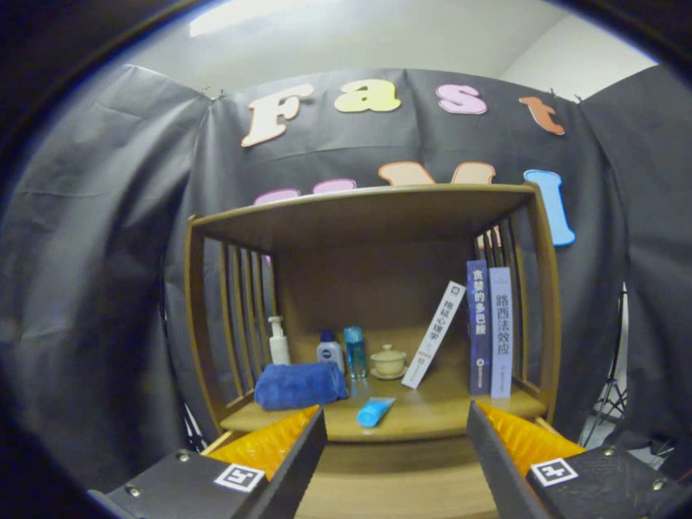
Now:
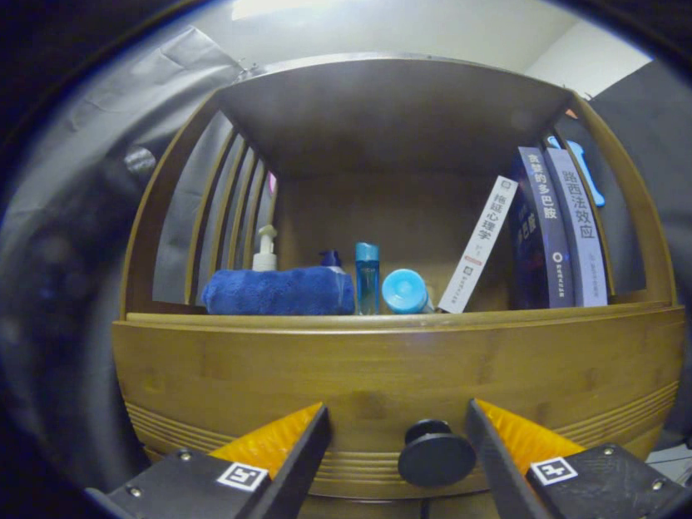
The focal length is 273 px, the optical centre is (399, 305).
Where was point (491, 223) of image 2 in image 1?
[440, 326]
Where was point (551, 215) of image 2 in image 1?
[482, 330]
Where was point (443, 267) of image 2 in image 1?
[414, 330]
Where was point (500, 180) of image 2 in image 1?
[451, 285]
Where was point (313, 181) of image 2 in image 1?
[303, 254]
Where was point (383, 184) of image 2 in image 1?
[363, 256]
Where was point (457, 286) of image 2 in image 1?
[414, 371]
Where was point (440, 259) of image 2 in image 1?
[411, 324]
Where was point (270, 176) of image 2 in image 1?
[265, 258]
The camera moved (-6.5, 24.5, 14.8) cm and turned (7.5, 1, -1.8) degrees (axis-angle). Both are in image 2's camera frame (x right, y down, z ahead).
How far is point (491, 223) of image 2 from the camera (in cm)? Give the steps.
Match in image 1: (440, 326)
Lens distortion: too large to triangulate
Depth by eye ≈ 35.9 cm
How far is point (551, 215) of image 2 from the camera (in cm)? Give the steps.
Match in image 1: (482, 330)
Lens distortion: too large to triangulate
Depth by eye ≈ 29.5 cm
